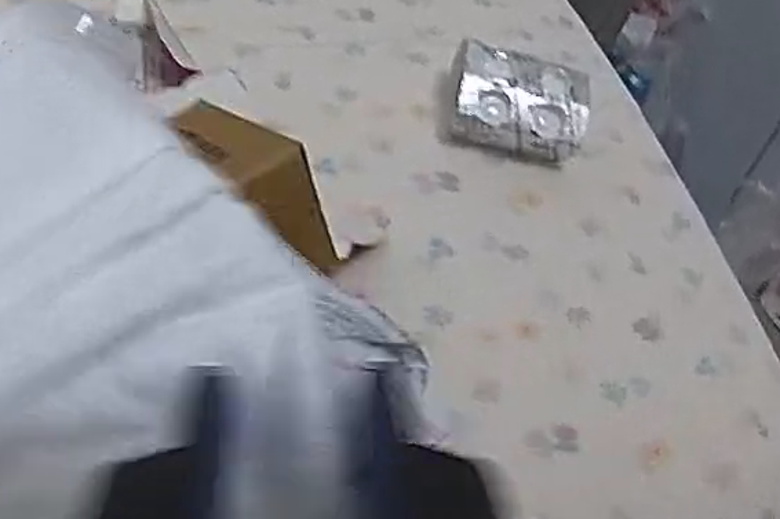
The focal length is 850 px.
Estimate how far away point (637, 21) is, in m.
1.12
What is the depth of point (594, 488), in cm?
18.5
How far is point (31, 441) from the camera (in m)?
0.12
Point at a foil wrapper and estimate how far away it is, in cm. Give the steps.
Pixel: (513, 101)
Opposite edges: (506, 152), (532, 57)
Apparent size = √((532 − 506)² + (152 − 57)²) = 98 px
Physical size ≈ 3.1 cm
Depth = focal length × physical size / apparent size = 850 × 3.1 / 98 = 26.9 cm
